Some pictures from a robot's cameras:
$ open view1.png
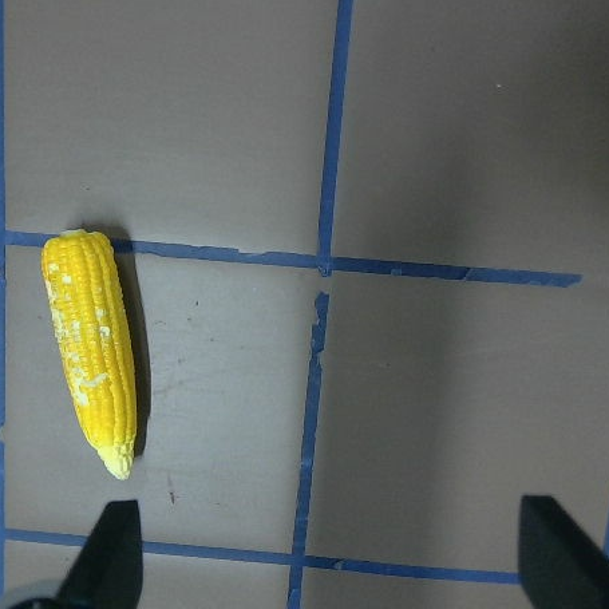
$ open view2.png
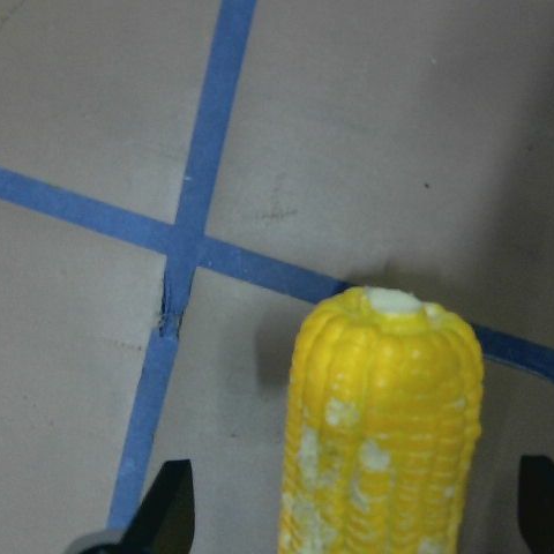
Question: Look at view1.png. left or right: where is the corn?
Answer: Left.

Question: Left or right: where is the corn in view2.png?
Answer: Right.

